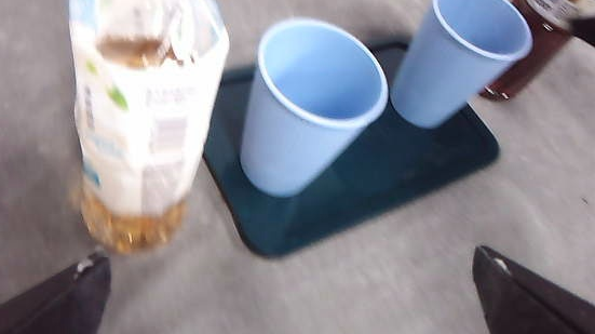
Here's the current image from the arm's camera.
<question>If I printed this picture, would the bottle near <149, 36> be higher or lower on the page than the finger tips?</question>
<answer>higher</answer>
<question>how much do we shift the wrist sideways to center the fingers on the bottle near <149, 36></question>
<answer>5.6 cm to the left</answer>
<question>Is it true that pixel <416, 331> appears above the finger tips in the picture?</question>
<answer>no</answer>
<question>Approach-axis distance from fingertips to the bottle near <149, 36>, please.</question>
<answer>8.7 cm</answer>
